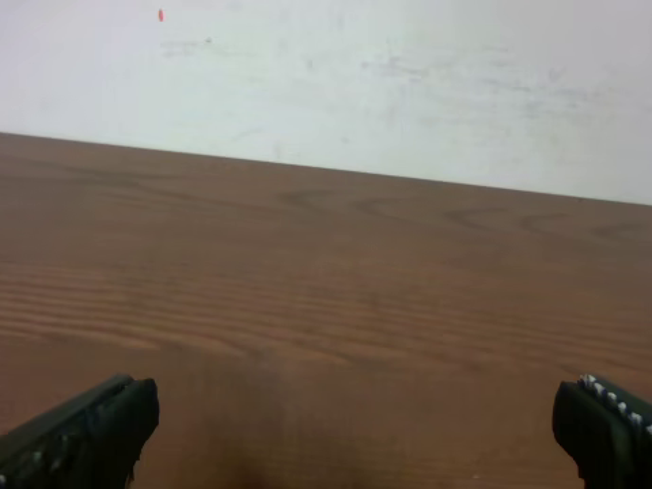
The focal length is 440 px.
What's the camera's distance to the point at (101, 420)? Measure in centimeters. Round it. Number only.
8
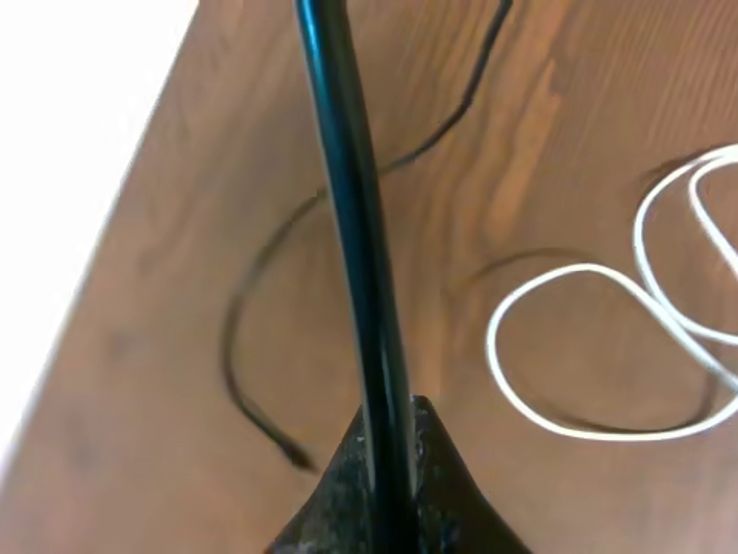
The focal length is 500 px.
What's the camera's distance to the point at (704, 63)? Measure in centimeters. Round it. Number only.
26
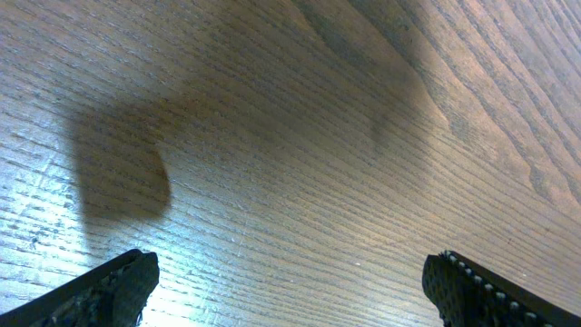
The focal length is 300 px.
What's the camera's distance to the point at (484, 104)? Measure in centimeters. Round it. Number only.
16
